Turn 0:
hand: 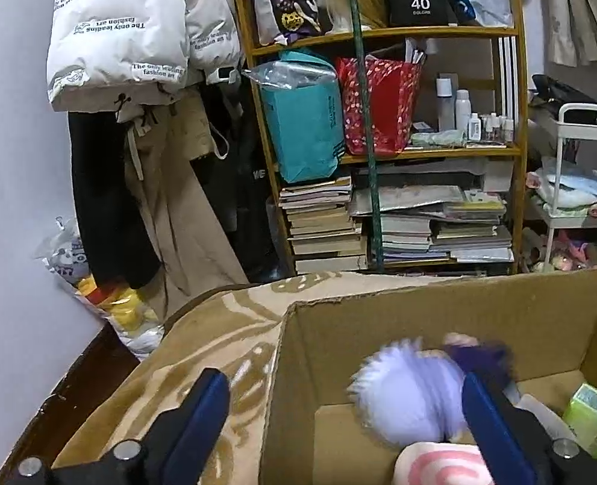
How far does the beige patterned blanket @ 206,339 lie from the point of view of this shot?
roughly 0.429 m
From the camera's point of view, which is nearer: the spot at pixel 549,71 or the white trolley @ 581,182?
the white trolley @ 581,182
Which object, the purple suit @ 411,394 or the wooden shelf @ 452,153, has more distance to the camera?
the wooden shelf
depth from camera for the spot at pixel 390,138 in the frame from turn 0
roughly 0.898 m
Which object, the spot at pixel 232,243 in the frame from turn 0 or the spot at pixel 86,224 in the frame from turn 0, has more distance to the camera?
the spot at pixel 232,243 in the frame from turn 0
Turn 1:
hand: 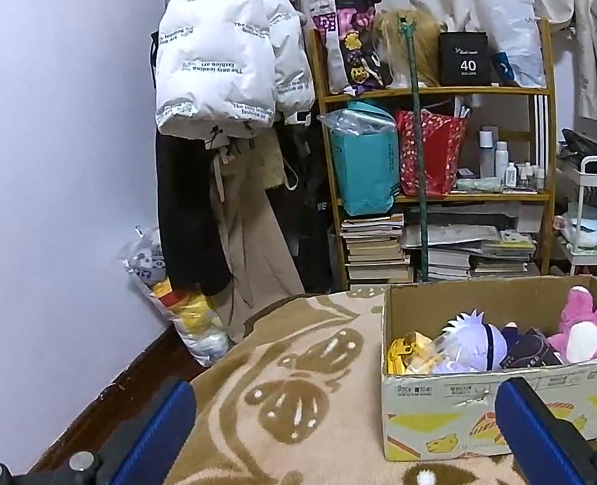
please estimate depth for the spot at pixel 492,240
roughly 1.059 m
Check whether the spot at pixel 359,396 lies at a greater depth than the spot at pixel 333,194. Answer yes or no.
no
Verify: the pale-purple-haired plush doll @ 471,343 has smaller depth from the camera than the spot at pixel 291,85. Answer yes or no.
yes
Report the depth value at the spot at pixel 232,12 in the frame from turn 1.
roughly 0.747 m
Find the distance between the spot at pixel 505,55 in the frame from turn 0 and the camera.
roughly 0.879 m
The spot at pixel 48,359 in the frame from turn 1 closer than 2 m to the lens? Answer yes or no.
yes
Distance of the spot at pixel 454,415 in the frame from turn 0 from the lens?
roughly 0.201 m
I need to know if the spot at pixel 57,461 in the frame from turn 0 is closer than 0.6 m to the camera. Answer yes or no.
yes
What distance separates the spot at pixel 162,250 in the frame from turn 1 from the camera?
roughly 1.052 m
